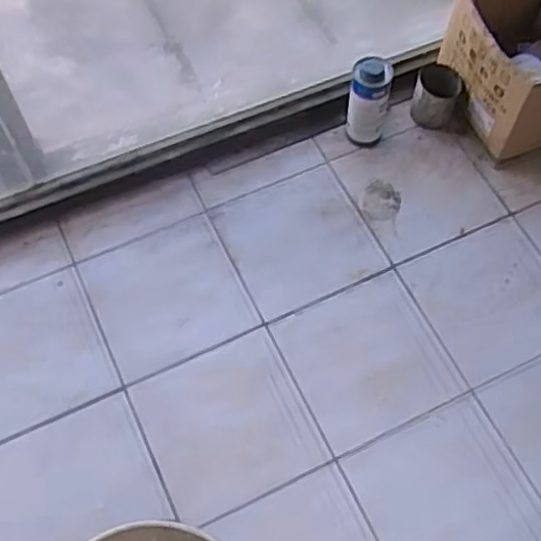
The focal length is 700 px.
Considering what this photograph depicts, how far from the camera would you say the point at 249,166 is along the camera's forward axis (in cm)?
166.2

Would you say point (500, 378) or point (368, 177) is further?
point (368, 177)

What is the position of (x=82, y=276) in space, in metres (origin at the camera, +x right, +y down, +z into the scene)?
(-0.408, 0.014, 1.548)

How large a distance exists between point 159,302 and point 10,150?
434mm

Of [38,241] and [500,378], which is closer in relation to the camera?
[500,378]

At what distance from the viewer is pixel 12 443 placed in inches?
52.89

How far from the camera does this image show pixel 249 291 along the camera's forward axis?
150.6 cm

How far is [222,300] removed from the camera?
1.50m

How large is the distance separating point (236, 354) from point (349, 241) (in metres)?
0.36

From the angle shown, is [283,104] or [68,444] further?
[283,104]

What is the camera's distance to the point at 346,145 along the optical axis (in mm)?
1658

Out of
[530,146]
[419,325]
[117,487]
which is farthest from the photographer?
[530,146]

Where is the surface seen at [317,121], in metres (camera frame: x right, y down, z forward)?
(0.111, -0.351, 1.664)

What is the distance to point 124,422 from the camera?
136.1 cm

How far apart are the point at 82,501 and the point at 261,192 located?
75.9 centimetres

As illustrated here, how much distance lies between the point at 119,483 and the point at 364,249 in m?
0.69

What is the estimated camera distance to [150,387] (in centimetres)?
140.7

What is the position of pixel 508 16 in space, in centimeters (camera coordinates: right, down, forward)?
(56.4, -60.0, 166.0)

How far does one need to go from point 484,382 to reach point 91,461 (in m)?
0.78

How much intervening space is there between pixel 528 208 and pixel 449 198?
198 millimetres

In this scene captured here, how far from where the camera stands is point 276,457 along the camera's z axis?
1.31 metres

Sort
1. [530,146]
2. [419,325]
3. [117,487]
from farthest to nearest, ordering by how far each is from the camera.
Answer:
1. [530,146]
2. [419,325]
3. [117,487]

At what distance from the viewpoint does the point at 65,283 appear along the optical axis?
1.54 metres
